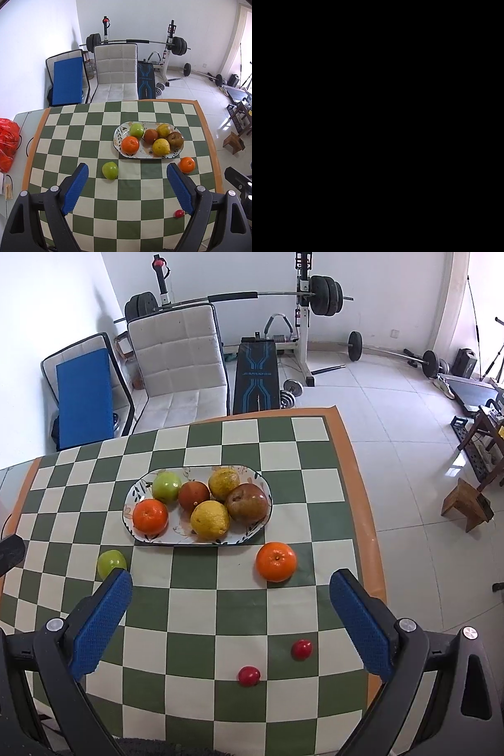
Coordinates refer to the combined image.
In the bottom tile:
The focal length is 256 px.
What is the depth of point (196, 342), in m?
0.937
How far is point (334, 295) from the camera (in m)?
1.146
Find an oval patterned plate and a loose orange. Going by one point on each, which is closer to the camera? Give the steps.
Oval patterned plate: pixel (259, 523), depth ≈ 41.5 cm
Loose orange: pixel (276, 562), depth ≈ 35.5 cm
Compare the depths: 35.5 < 41.5
Answer: loose orange
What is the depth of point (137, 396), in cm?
187.6
